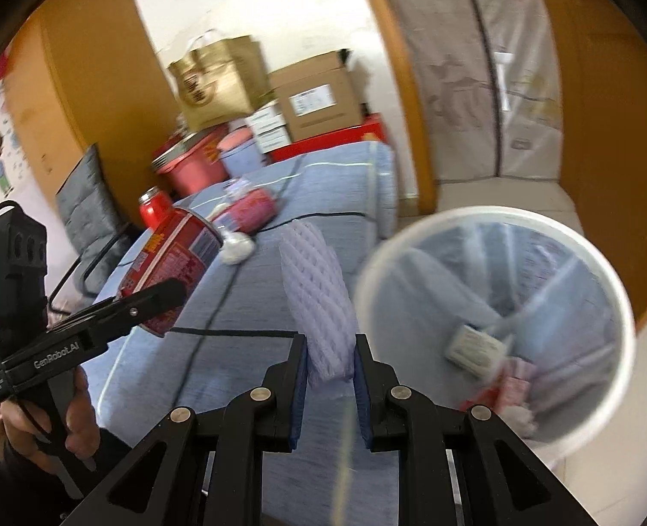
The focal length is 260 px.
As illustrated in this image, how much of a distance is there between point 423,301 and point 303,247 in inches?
6.88

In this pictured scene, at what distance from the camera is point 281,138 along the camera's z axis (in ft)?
2.755

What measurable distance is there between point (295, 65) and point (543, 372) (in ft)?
3.026

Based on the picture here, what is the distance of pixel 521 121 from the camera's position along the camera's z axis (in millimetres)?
870

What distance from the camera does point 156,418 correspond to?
6.84 inches

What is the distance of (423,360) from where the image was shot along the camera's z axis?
238 millimetres

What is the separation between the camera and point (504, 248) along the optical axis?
24.2cm

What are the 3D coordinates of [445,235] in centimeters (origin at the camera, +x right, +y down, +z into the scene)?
(12.6, -3.0, 25.4)

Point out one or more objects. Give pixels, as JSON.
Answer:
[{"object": "grey chair", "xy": [88, 203]}, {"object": "white foam fruit net", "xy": [318, 298]}, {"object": "white trash bin", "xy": [604, 271]}]

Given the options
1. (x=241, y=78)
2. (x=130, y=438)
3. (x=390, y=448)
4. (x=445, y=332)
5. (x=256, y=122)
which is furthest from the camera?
(x=256, y=122)

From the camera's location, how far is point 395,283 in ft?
0.777

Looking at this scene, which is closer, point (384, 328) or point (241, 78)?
point (384, 328)

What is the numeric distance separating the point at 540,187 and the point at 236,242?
146.0 cm

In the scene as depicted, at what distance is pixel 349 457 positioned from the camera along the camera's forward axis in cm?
13.3

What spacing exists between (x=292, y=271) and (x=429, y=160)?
1008 millimetres

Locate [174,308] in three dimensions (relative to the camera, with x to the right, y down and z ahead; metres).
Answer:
(-0.098, 0.029, 0.153)

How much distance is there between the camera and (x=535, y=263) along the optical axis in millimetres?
222

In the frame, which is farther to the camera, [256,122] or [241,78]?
[256,122]
